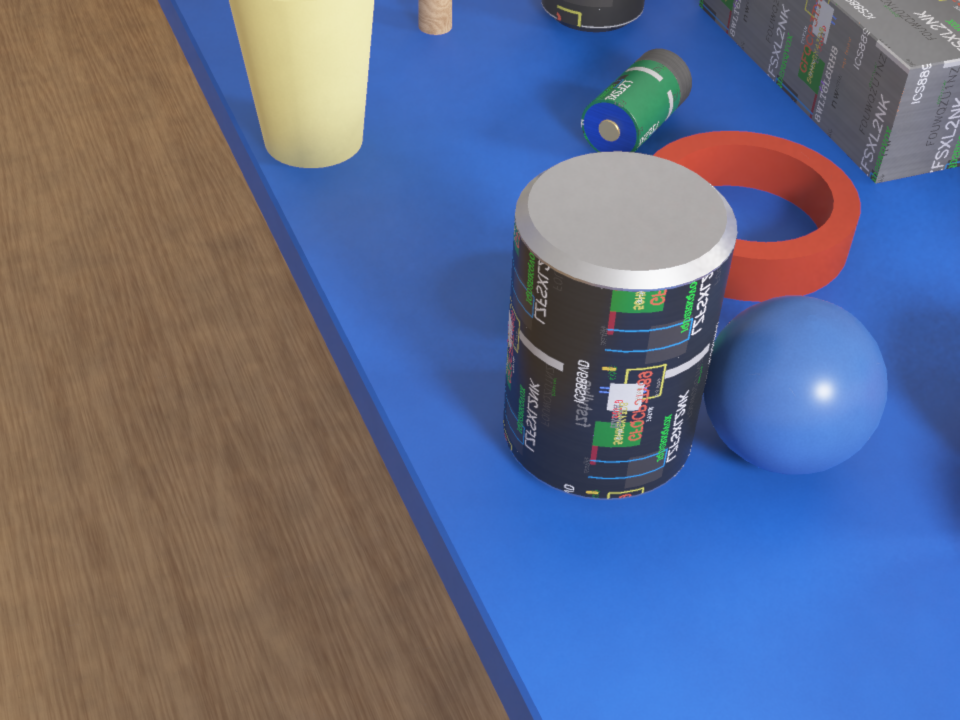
> From where the camera stands, is the can @ <612, 320> or the spot at <745, 221> closer? Return JSON.
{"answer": "can @ <612, 320>"}
> how far apart the battery @ <637, 102> and the ball @ <795, 385>
Measure in millimeters. Return JSON.
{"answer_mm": 226}
> The battery @ <637, 102> farther than the ball @ <795, 385> by? Measure in millimeters. Return JSON.
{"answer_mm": 178}
